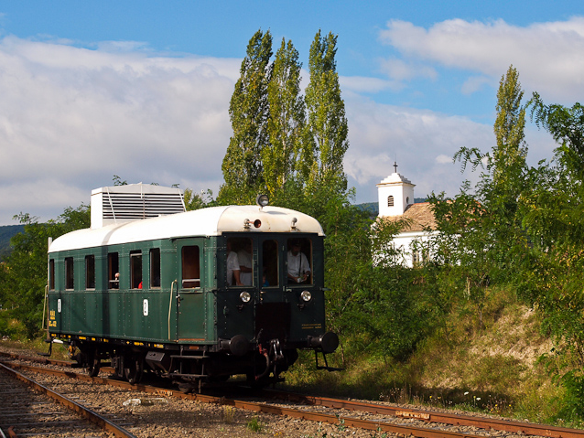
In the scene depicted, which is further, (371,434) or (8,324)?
(8,324)

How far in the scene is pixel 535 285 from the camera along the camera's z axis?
11.6 m

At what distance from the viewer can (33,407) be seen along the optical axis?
1251 cm

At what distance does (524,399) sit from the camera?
13699 millimetres

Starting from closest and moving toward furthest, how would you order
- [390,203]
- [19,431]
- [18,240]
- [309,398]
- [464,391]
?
1. [19,431]
2. [309,398]
3. [464,391]
4. [18,240]
5. [390,203]

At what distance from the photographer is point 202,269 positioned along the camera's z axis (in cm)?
1206

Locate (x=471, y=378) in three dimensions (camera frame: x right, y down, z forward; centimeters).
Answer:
(395, 350, 1545)

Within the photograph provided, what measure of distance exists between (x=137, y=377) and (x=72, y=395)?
1.52 metres

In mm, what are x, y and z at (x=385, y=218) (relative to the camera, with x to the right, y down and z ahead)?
(2574, -26, 19362)

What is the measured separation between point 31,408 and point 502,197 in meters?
10.4

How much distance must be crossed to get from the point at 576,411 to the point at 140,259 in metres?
8.20

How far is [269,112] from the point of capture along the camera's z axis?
41821mm

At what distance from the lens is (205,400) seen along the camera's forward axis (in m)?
12.7

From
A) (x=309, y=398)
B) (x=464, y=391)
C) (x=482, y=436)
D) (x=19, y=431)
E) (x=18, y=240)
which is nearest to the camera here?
(x=482, y=436)

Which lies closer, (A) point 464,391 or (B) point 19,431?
(B) point 19,431

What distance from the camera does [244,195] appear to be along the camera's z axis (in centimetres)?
2455

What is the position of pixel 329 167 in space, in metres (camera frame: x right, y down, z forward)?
(2.04, -2.82, 38.85)

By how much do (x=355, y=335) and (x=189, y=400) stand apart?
6.00 m

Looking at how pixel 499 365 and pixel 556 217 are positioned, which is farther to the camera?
pixel 499 365

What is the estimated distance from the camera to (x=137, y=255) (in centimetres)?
1385

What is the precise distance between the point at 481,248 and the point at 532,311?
187cm

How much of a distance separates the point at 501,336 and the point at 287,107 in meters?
26.7

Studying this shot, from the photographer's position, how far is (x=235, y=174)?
136ft
